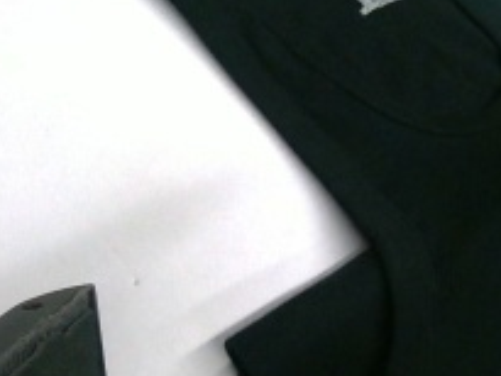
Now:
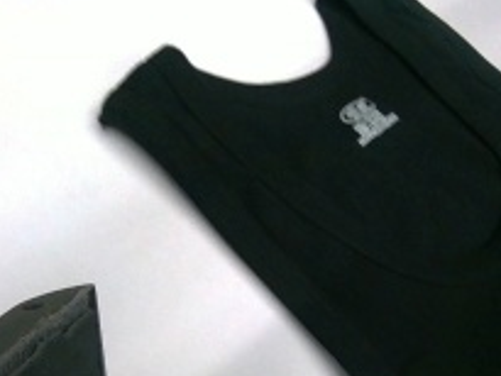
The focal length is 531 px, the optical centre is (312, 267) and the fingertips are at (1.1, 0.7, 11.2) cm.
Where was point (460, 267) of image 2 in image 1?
[449, 122]
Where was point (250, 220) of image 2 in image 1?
[246, 49]
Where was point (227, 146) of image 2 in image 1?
out of view
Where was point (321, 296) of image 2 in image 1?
[307, 120]
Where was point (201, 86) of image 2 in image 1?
out of view
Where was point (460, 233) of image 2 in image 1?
[452, 97]
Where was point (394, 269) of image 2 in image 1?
[383, 113]
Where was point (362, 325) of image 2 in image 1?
[345, 149]
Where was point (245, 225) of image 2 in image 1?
[240, 52]
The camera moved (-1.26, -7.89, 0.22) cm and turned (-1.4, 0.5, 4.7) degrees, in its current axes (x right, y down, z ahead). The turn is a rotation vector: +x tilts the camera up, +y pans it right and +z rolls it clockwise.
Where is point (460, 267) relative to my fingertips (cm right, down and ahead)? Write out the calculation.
Match in image 1: (449, 122)
Lens distortion: small
Corrected for the turn = (449, 122) rotated by (1.4, -0.5, -4.7) degrees = (432, 98)
Parallax in y = 98 - 267 = -169 px
Pixels from centre = 98 - 267 = -169 px
Depth = (focal length * move down - pixels from centre * move ahead) / parallax = (531 * (-7.89) - (-169) * 0.22) / (-169) = (-4189.59 - (-37.18)) / (-169) = -4152.41 / (-169) = 24.6 cm
Right of the camera = (x - centre x) * depth / focal length = (460 - 312) * 24.6 / 531 = 6.9 cm
Down from the camera = (y - centre y) * depth / focal length = (267 - 267) * 24.6 / 531 = 0.0 cm
From the fingertips = (right, down, depth) - fingertips = (6.9, 0.0, 24.6) - (1.1, 0.7, 11.2) = (5.8, -0.7, 13.4) cm
Would the fingertips close on that exact spot? no
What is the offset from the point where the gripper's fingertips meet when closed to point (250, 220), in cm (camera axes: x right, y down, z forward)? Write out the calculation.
Match in image 1: (246, 49)
Lens distortion: small
Corrected for the turn = (246, 49) rotated by (1.4, -0.5, -4.7) degrees = (222, 40)
Parallax in y = 40 - 220 = -180 px
Pixels from centre = 40 - 267 = -227 px
Depth = (focal length * move down - pixels from centre * move ahead) / parallax = (531 * (-7.89) - (-227) * 0.22) / (-180) = (-4189.59 - (-49.94)) / (-180) = -4139.65 / (-180) = 23.0 cm
Right of the camera = (x - centre x) * depth / focal length = (250 - 312) * 23.0 / 531 = -2.7 cm
Down from the camera = (y - centre y) * depth / focal length = (220 - 267) * 23.0 / 531 = -2.0 cm
From the fingertips = (right, down, depth) - fingertips = (-2.7, -2.0, 23.0) - (1.1, 0.7, 11.2) = (-3.8, -2.7, 11.8) cm
Would the fingertips close on that exact spot? no
